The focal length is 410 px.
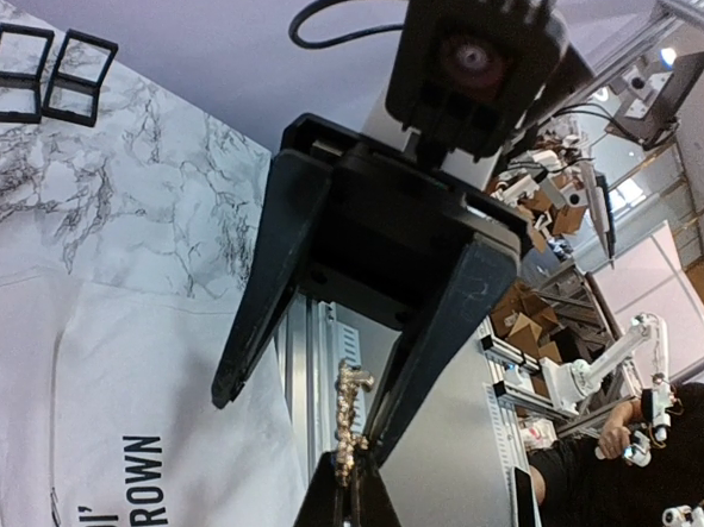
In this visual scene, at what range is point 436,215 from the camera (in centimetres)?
13.2

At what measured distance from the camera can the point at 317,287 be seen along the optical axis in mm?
174

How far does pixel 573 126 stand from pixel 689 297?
2117 mm

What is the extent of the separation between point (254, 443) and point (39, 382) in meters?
0.19

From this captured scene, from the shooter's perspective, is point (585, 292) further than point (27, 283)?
Yes

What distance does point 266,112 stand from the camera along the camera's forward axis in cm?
62.7

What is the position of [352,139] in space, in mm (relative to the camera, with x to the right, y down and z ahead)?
(0, -47, 148)

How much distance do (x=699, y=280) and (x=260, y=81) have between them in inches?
170.60

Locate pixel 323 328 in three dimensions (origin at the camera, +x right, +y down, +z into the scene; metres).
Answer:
(-0.036, 0.083, 0.509)

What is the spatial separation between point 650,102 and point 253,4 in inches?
26.87

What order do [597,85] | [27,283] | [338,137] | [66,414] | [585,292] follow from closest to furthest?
[338,137], [66,414], [27,283], [597,85], [585,292]

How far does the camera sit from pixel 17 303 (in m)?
0.24

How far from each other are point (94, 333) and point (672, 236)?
13.224ft

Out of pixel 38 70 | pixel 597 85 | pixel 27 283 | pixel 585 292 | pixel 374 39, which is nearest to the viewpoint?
pixel 27 283

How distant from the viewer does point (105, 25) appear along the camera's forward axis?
0.48m

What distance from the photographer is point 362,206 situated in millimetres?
139

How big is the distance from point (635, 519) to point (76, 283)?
116.5cm

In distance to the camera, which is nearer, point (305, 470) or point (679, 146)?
point (305, 470)

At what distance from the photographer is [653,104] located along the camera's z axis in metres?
0.54

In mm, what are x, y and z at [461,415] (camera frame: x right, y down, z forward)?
(180, 250, 621)

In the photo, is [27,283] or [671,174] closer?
[27,283]

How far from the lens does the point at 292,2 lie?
499 millimetres

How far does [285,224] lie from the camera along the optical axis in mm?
120
